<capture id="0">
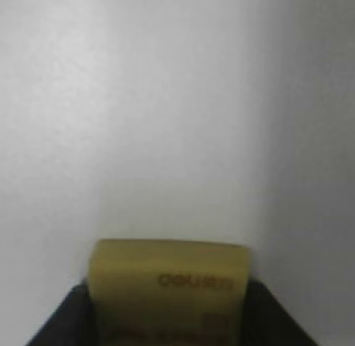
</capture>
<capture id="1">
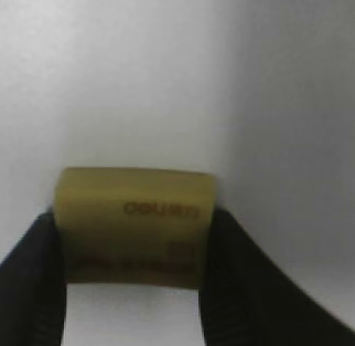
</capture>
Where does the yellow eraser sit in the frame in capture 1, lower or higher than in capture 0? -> higher
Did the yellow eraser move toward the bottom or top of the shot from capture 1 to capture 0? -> bottom
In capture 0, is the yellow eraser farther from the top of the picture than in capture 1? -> yes
